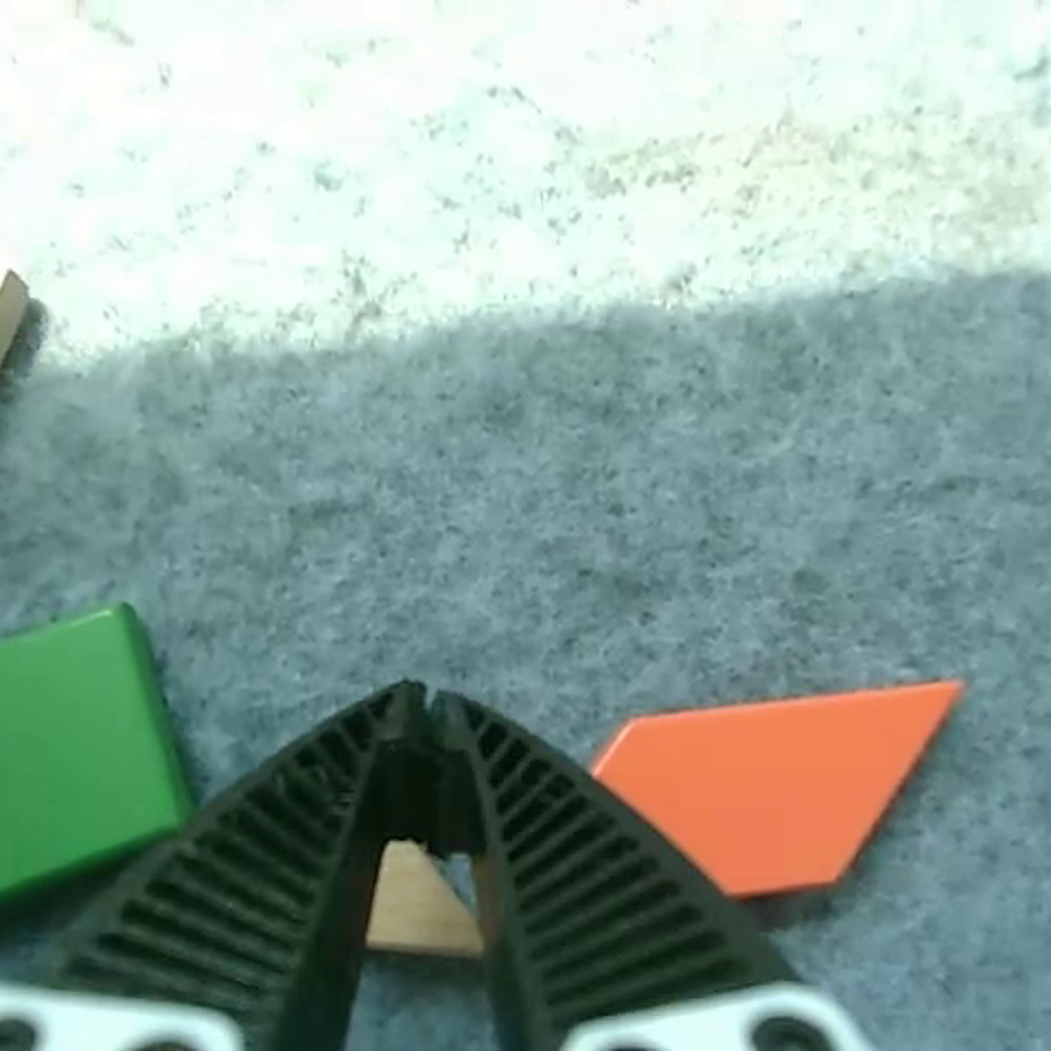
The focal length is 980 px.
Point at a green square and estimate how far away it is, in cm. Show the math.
Location: (36, 756)
Edge pixels: (2, 639), (73, 881)
Apparent size = √((73 - 2)² + (881 - 639)²) = 252 px
Physical size ≈ 3.5 cm
Distance from the camera = focal length × physical size / apparent size = 980 × 3.5 / 252 = 13.6 cm
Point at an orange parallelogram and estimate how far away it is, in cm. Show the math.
Location: (774, 778)
Edge pixels: (774, 701), (796, 891)
Apparent size = √((796 - 774)² + (891 - 701)²) = 191 px
Physical size ≈ 2.5 cm
Distance from the camera = focal length × physical size / apparent size = 980 × 2.5 / 191 = 12.8 cm
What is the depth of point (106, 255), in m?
0.170
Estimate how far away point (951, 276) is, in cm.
16.8
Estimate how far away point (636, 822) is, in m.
0.098
